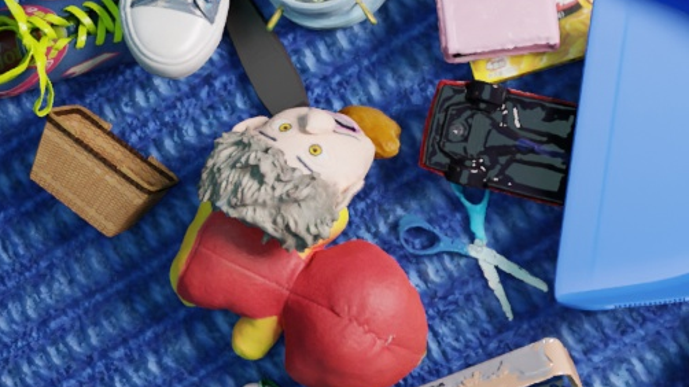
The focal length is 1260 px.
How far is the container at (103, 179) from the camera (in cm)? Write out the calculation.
Endpoints: (46, 115), (159, 200)
Physical span: about 11.8 cm
Span in pixels = sqrt((159 - 46)^2 + (200 - 115)^2) = 141 px
Distance from the camera = focal length * physical span / span in pixels = 1260 * 11.8 / 141 = 105.4 cm
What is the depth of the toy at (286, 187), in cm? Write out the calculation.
Endpoints: (210, 154), (396, 153)
Physical span: about 14.3 cm
Span in pixels = sqrt((396 - 210)^2 + (154 - 153)^2) = 186 px
Distance from the camera = focal length * physical span / span in pixels = 1260 * 14.3 / 186 = 96.9 cm
